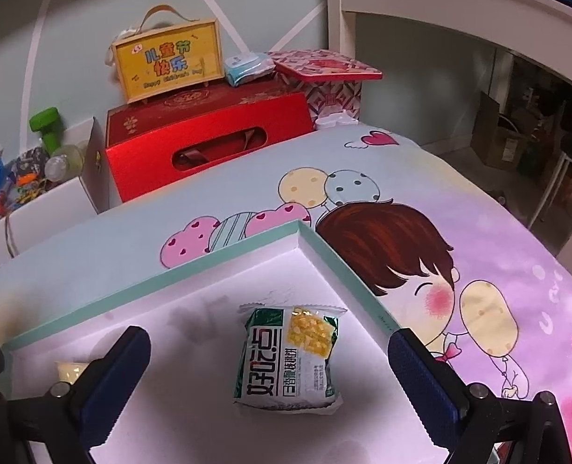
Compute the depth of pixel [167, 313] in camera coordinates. The camera is separated from pixel [167, 313] by 20.4 centimeters.
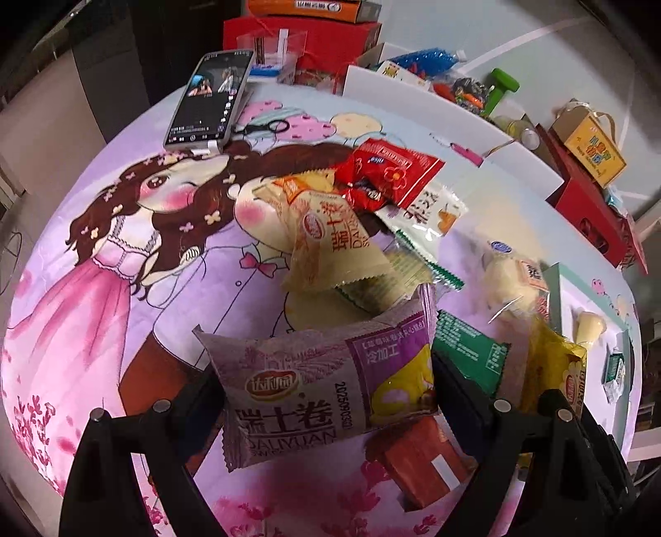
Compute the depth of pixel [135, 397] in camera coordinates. The camera is separated from pixel [135, 397] by 12.5 centimeters.
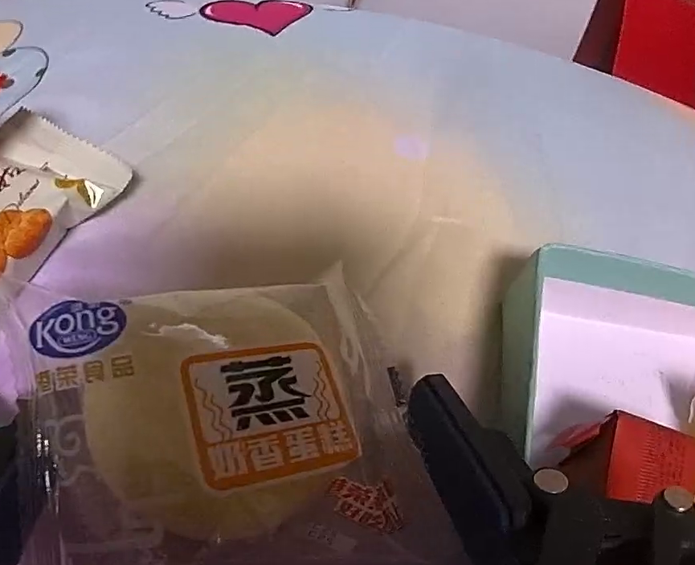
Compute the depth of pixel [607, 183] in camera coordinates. The camera is separated from pixel [607, 183] by 19.8 centimeters.
